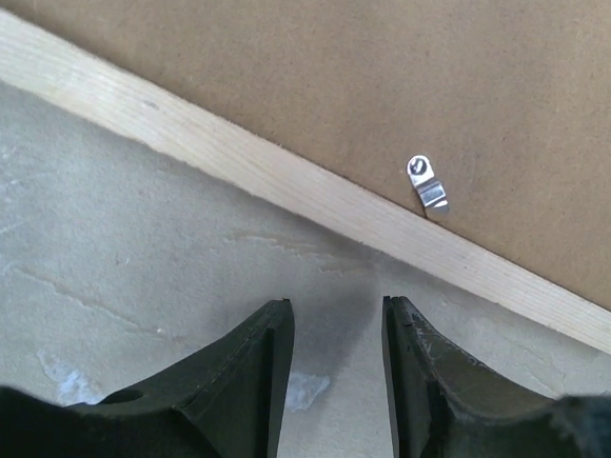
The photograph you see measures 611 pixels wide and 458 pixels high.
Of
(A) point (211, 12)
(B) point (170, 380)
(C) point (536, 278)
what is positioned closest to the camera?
(B) point (170, 380)

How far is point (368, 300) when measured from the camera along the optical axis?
15.7 centimetres

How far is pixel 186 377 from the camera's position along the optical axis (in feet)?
0.280

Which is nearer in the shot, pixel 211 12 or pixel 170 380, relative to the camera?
pixel 170 380

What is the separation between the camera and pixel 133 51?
0.398 ft

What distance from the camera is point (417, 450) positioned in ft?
0.278

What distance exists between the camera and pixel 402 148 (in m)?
0.137

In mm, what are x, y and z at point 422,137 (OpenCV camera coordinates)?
(37, -28, 137)

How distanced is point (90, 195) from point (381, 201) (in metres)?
0.083

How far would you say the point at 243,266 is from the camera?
14.7cm

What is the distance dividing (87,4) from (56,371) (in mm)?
104

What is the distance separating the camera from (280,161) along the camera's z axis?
13.1cm

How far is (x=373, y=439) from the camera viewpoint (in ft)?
0.567

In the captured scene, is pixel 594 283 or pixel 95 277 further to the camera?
pixel 594 283

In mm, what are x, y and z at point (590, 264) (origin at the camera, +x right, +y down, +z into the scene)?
(109, 14, 161)

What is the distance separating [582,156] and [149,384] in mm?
151

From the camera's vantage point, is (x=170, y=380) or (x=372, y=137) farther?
(x=372, y=137)

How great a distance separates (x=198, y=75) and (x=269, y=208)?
0.043 meters

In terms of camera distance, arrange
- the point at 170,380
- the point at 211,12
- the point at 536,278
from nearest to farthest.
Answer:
1. the point at 170,380
2. the point at 211,12
3. the point at 536,278

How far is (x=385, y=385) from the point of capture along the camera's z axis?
0.168 meters

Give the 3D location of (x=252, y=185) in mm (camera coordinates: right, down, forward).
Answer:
(-15, -12, 132)

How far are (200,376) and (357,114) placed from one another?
8.4cm
